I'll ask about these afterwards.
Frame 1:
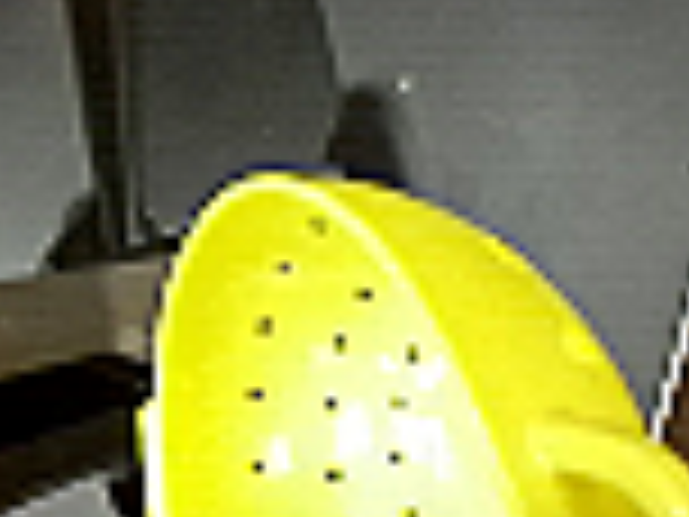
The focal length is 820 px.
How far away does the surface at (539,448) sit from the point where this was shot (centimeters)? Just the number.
11.7
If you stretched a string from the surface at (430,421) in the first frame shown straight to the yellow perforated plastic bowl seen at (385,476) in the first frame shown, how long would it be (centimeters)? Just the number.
1.7
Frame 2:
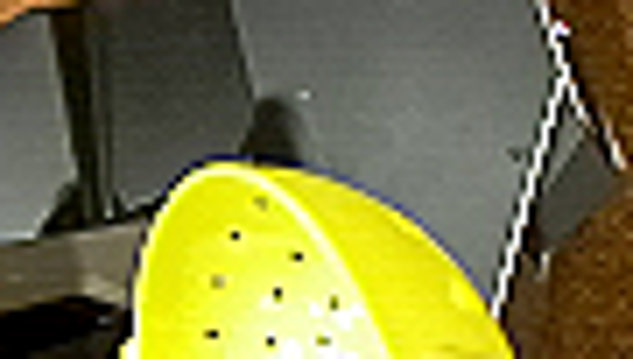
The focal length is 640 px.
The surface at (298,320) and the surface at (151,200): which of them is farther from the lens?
surface at (151,200)
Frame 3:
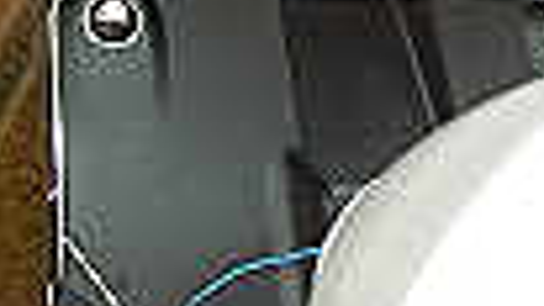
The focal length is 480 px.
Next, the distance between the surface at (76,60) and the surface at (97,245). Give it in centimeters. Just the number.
16.6
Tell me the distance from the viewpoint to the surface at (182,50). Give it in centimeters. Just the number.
44.9
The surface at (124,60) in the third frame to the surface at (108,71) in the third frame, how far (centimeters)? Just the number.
1.8
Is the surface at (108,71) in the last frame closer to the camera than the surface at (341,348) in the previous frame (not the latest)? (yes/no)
No
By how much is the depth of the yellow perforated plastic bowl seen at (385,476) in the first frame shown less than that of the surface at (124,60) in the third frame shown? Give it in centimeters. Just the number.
23.1
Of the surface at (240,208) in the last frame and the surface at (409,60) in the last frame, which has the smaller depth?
surface at (240,208) in the last frame
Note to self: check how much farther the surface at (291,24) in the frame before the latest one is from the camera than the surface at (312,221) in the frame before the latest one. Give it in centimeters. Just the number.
34.8
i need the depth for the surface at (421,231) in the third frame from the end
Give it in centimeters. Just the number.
15.2
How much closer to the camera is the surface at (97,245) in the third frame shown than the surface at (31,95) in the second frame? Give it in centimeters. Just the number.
23.2
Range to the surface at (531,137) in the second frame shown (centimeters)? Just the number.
39.8
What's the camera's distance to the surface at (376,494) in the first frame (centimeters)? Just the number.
19.8
